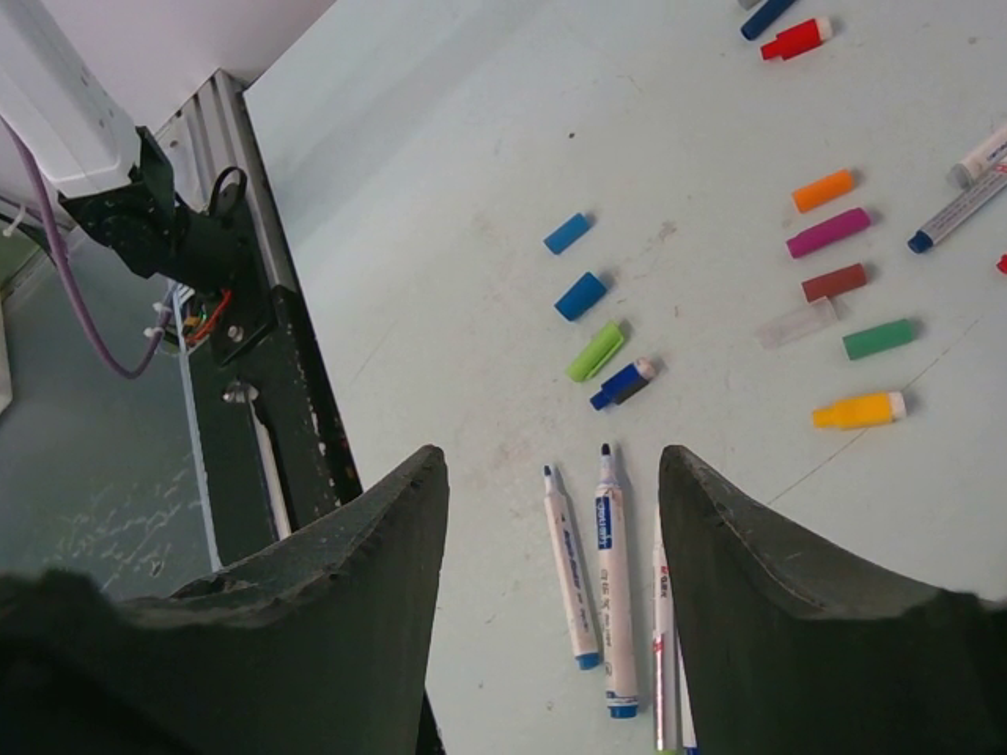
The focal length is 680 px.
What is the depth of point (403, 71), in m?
0.602
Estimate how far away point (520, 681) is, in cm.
36.7
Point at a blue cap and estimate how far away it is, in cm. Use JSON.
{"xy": [584, 294], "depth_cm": 41.6}
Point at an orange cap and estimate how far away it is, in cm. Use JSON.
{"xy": [829, 187], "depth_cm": 36.4}
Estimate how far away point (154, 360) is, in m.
0.644
